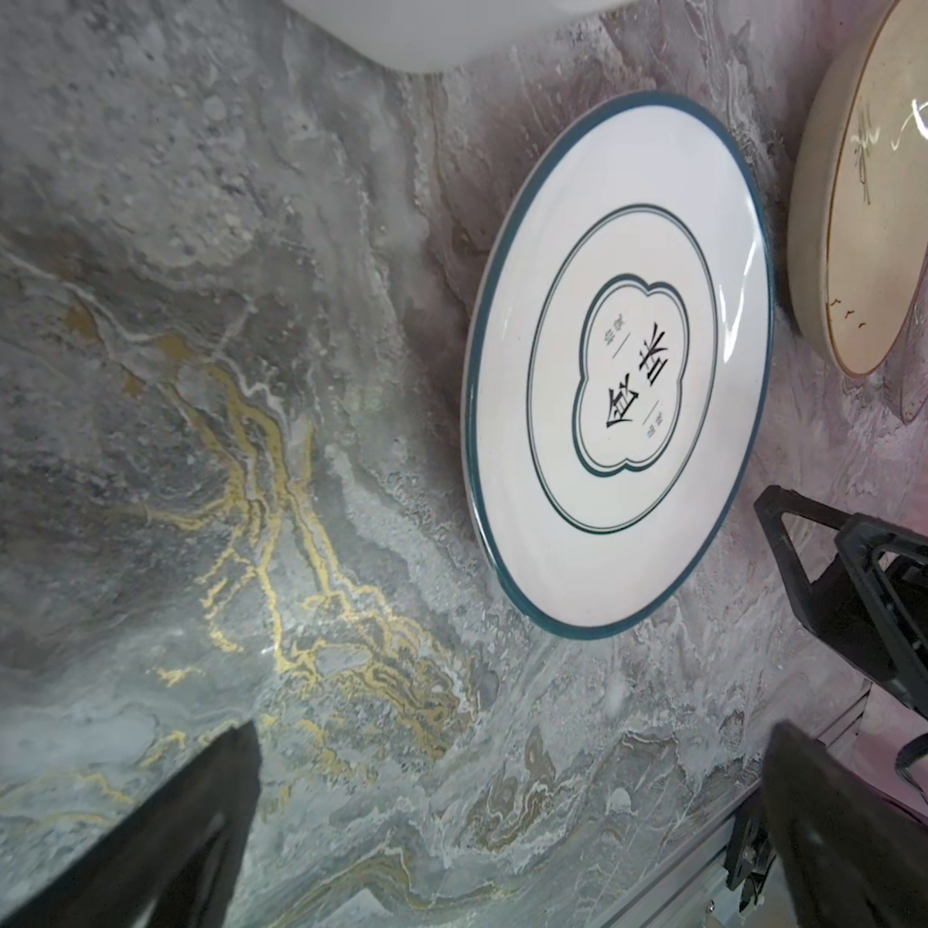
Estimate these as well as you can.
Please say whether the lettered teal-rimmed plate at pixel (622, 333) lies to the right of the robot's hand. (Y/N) Y.
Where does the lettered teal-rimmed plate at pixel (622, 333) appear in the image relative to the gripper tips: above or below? In the image, the lettered teal-rimmed plate at pixel (622, 333) is above the gripper tips.
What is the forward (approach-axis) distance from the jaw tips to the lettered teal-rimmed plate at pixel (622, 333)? The lettered teal-rimmed plate at pixel (622, 333) is 13.3cm ahead.
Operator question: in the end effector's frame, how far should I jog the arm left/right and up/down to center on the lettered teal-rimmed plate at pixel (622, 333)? The sideways and vertical offset from the gripper's axis to the lettered teal-rimmed plate at pixel (622, 333) is 4.2cm to the right and 3.8cm up.
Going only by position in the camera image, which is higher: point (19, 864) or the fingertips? In the camera image, the fingertips appear higher than point (19, 864).
